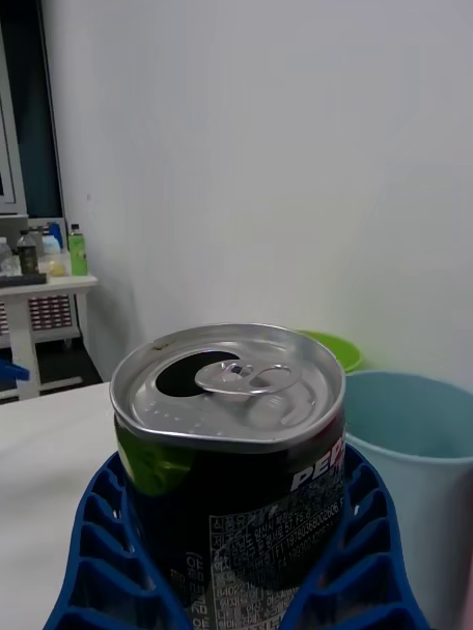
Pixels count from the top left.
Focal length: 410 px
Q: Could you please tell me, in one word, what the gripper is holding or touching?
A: Can
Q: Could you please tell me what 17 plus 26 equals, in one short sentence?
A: 17 plus 26 equals 43.
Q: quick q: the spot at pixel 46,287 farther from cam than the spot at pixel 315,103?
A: yep
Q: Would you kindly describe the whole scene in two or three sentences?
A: A blue gripper is around an opened, mostly black Pepsi can above a white surface, with a plain white wall behind it. To the right are a light blue container and part of a bright green one. In the background on the left, several bottles stand on a white table near a window.
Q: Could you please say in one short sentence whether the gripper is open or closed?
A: The gripper's fingers are partly open, spread around an object between them.
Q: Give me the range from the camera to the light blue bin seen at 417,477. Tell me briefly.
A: 0.30 m, roughly.
